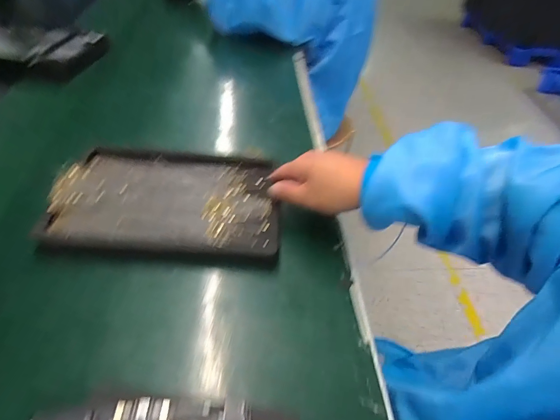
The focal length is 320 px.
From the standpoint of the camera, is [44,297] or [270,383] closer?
[270,383]

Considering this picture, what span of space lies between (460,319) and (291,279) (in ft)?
3.51

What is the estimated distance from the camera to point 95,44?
24.20 inches

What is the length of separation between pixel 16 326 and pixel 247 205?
26.5 cm

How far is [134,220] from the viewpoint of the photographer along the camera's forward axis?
0.35 m

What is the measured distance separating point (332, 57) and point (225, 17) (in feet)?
0.94

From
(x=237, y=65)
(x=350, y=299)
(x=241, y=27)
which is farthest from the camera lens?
(x=237, y=65)

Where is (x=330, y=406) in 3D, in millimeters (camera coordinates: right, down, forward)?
(43, 166, 275)

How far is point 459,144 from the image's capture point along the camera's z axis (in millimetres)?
290

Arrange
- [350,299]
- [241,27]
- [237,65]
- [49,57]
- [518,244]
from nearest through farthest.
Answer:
[518,244], [350,299], [49,57], [241,27], [237,65]

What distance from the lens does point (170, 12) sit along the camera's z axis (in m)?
1.05

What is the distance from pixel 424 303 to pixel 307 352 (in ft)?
3.40

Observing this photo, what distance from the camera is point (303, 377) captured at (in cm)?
28.6

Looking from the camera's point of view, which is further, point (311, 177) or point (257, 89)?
point (257, 89)

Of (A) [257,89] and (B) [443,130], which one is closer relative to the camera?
(B) [443,130]

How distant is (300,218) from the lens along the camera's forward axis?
379 millimetres

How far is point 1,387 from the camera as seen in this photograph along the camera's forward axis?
30.8 centimetres

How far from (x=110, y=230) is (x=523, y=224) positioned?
379 millimetres

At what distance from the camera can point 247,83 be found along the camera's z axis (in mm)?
853

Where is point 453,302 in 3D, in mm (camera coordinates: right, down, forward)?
(633, 338, 1185)

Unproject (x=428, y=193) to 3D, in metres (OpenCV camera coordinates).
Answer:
(0.130, -0.014, 0.283)

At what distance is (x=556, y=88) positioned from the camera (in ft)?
7.15

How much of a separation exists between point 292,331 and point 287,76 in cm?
67.5
